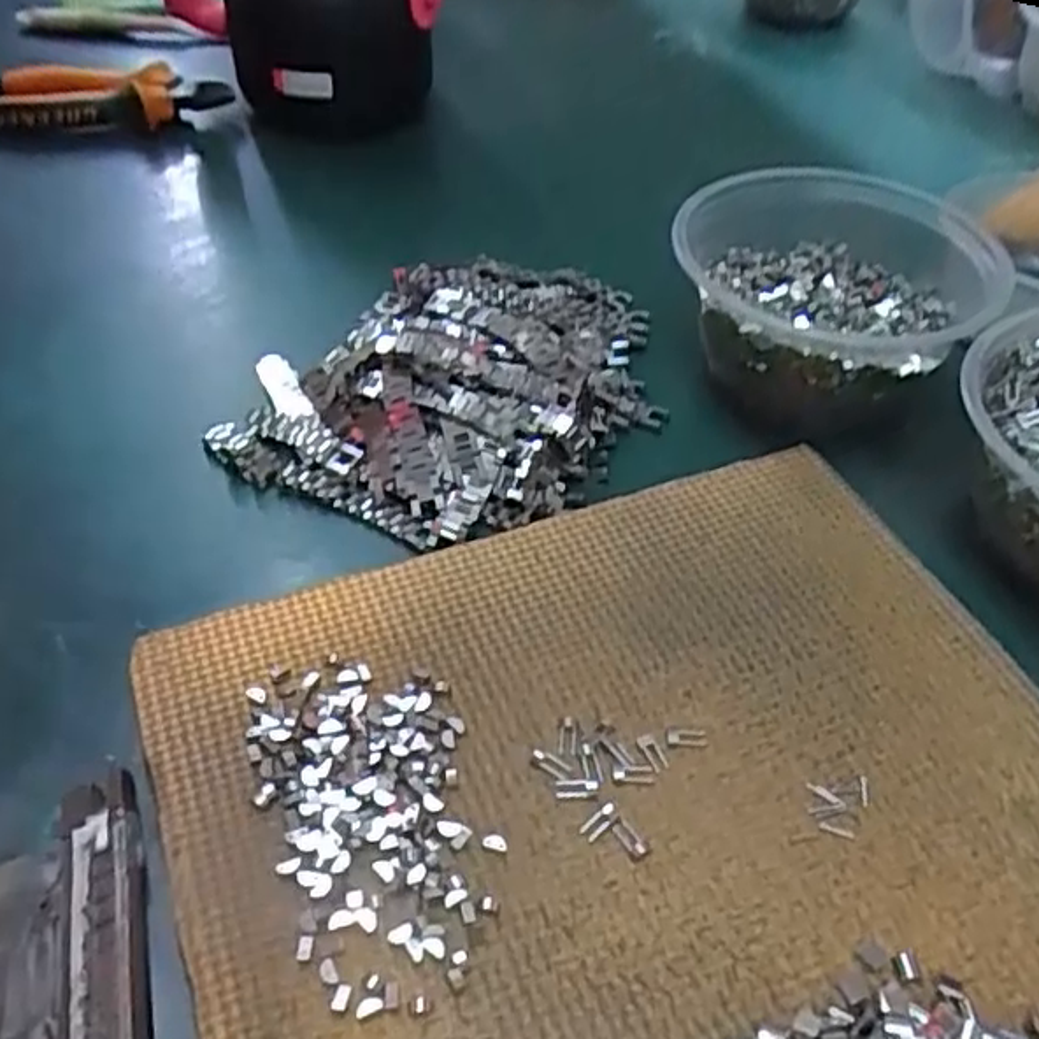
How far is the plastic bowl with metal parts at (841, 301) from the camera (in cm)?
44.2
